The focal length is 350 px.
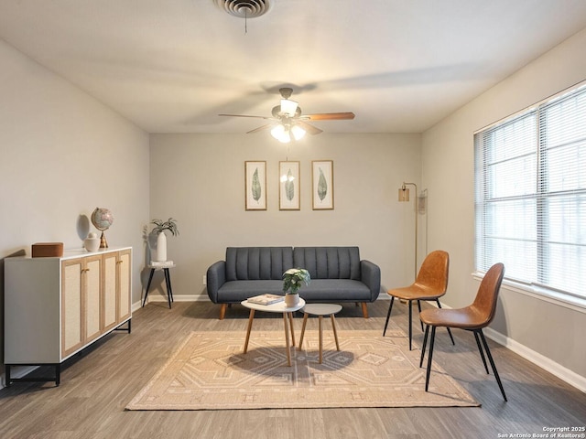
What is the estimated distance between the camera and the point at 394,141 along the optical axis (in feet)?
18.3

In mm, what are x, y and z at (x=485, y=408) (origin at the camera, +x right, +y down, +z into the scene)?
(1263, 1239, 2279)

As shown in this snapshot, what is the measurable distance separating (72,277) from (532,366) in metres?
3.85

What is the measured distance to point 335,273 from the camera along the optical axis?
507 centimetres

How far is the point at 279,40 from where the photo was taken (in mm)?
2703

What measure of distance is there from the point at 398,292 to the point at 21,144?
368cm

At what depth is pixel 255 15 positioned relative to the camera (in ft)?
7.66

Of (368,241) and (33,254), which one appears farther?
(368,241)

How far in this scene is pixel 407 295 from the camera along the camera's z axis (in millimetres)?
3482

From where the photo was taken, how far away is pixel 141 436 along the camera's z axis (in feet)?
6.59

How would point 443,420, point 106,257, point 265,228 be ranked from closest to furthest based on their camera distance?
point 443,420
point 106,257
point 265,228

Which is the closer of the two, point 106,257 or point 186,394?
point 186,394

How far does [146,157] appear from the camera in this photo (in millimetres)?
5402

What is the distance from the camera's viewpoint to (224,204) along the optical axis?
547 centimetres

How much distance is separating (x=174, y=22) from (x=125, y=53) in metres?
0.72

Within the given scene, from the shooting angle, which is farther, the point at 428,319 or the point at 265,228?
the point at 265,228

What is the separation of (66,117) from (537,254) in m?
4.63

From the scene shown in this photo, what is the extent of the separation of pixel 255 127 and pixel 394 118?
1.98 m

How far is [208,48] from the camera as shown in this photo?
2826 mm

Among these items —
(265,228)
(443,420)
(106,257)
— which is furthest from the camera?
(265,228)

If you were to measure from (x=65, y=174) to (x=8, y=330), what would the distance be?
1507mm

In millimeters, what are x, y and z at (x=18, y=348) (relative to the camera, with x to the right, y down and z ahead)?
(-2052, 970, 2604)

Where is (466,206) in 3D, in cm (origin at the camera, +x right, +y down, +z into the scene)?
(209, -16, 419)
